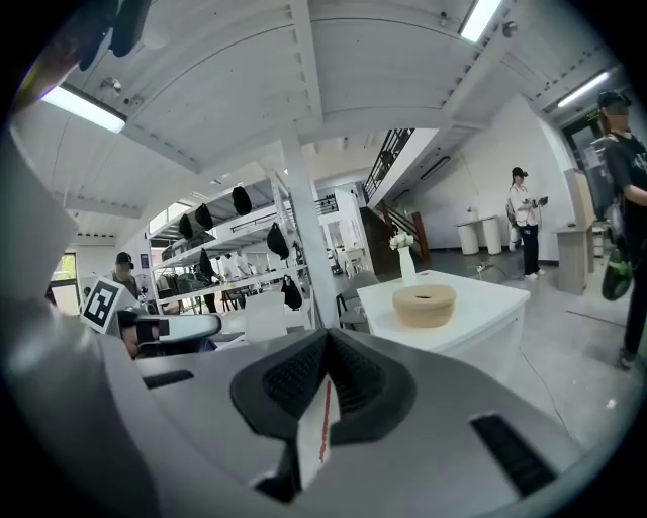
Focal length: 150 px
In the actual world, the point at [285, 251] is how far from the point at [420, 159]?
3.51 m
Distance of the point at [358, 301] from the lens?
1.66 m
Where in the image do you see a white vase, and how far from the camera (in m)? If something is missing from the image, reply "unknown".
[406, 264], 0.94 m
